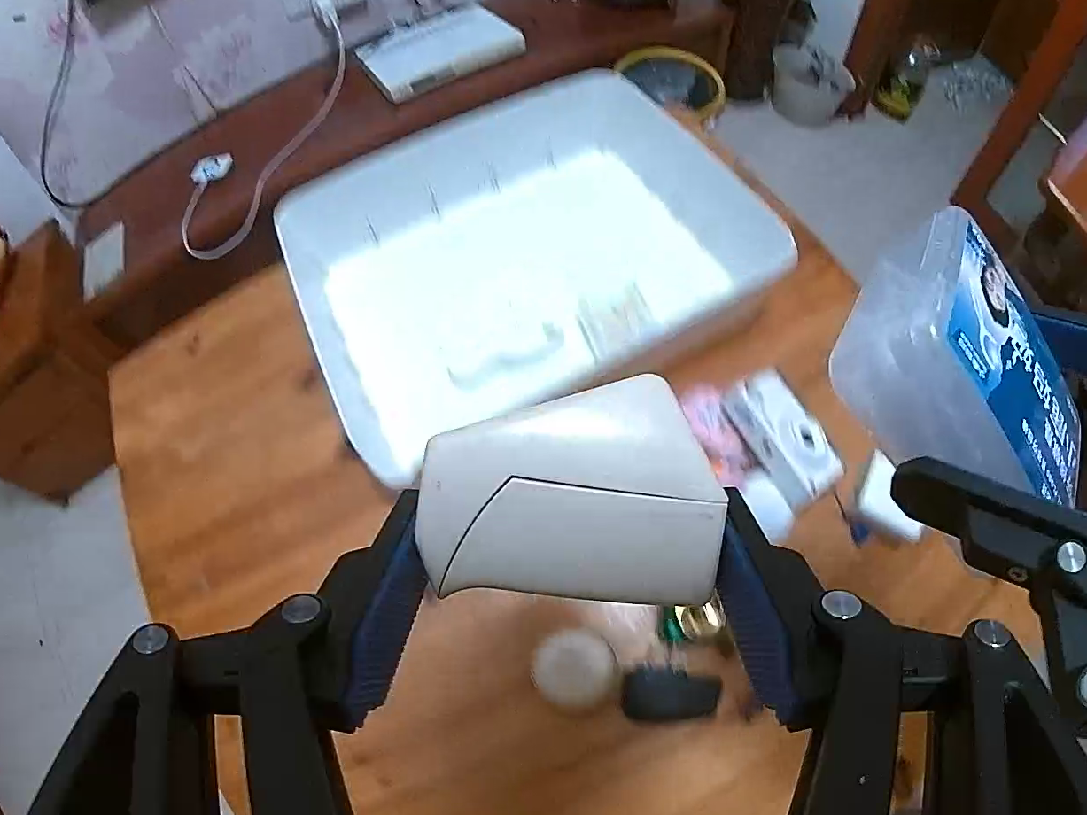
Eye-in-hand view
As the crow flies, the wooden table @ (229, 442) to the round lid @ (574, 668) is eleven inches.
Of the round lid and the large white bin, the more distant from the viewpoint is the large white bin.
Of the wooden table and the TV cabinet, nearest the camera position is the wooden table.
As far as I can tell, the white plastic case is four inches from the camera.
